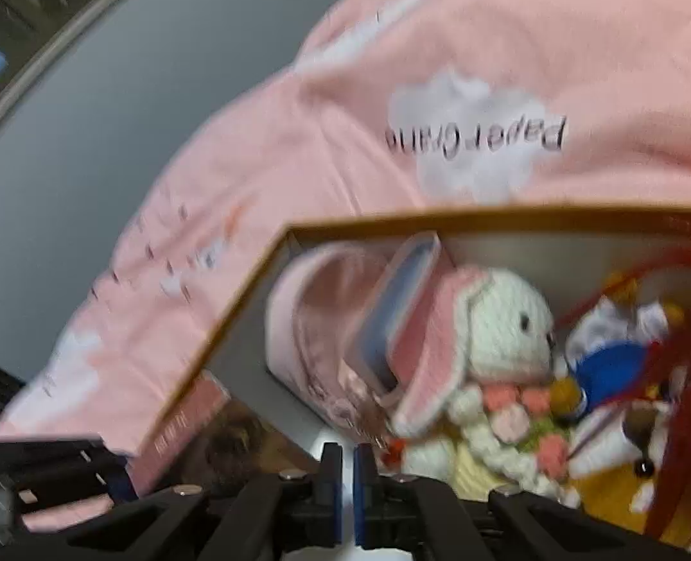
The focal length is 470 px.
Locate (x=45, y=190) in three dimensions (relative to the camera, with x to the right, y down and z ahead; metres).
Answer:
(-0.737, -0.245, 1.008)

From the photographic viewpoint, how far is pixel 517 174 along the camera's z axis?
28.1cm

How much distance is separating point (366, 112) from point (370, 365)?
0.833ft

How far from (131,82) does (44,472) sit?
3.937 ft

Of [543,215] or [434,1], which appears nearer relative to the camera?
[543,215]

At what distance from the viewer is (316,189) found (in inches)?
15.03

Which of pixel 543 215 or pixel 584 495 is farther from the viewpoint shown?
pixel 543 215

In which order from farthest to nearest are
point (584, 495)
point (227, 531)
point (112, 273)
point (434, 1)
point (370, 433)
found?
point (112, 273), point (434, 1), point (370, 433), point (584, 495), point (227, 531)

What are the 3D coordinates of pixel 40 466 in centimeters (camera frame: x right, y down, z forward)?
(-13.6, 7.8, 16.9)

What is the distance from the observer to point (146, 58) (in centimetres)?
111.5

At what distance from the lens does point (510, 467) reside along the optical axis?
0.161m

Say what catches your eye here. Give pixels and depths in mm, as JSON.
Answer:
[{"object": "crocheted rabbit", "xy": [490, 352], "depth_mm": 183}]

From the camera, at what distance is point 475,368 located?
0.183 metres

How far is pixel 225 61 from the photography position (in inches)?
49.12

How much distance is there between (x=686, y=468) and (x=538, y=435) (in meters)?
0.067

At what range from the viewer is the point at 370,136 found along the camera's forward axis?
0.381 m

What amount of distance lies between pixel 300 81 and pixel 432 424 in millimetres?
371

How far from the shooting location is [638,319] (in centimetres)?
17.4
